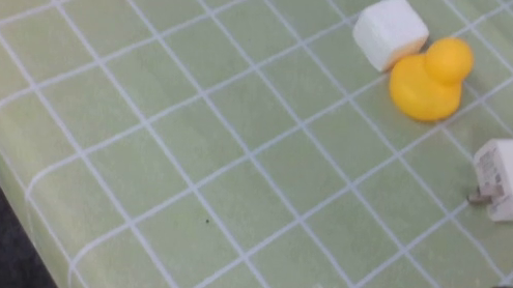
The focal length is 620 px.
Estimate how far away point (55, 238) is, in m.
0.332
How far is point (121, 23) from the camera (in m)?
0.397
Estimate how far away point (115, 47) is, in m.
0.388
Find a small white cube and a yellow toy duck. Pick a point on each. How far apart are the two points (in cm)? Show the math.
Small white cube: at (390, 32), depth ≈ 41.2 cm
Yellow toy duck: at (427, 81), depth ≈ 40.1 cm
Offset across the image ≈ 4.0 cm
Depth offset = 41.2 - 40.1 = 1.1 cm
Distance = √(offset across the image² + depth offset²) = √(4.0² + 1.1²) = 4.1 cm
